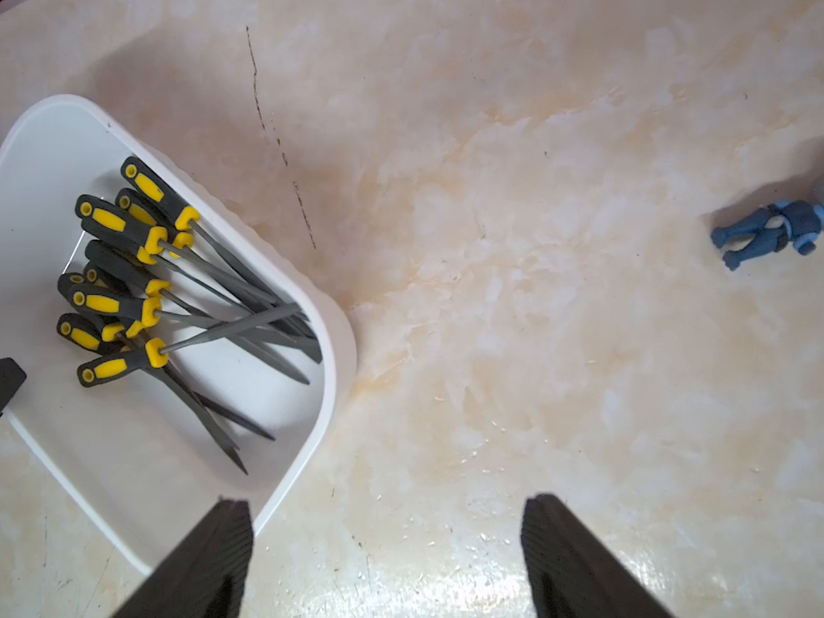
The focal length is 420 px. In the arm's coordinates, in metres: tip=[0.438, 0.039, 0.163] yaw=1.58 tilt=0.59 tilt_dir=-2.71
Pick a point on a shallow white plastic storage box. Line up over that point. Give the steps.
Shallow white plastic storage box: at (17, 248)
Going straight down, the gripper lands at: (450, 410)
Offset right in the picture ≈ -0.277 m
Offset up in the picture ≈ 0.091 m
Picture right, in the arm's axes = (cos(yaw), sin(yaw)) = (cos(1.58), sin(1.58)) = (-0.009, 1.000)
Picture up, in the arm's axes = (-sin(yaw), cos(yaw)) = (-1.000, -0.009)
Move = offset right × picture right + offset up × picture up = -0.277 × (-0.009, 1.000) + 0.091 × (-1.000, -0.009) = (-0.089, -0.278) m
Goal = tip + move = (0.438, 0.039) + (-0.089, -0.278) = (0.349, -0.239) m
Length of the move = √((-0.089)² + (-0.278)²) = 0.292 m
Lined up to begin with (within 0.02 m)? 0.292 ≥ 0.02, so no
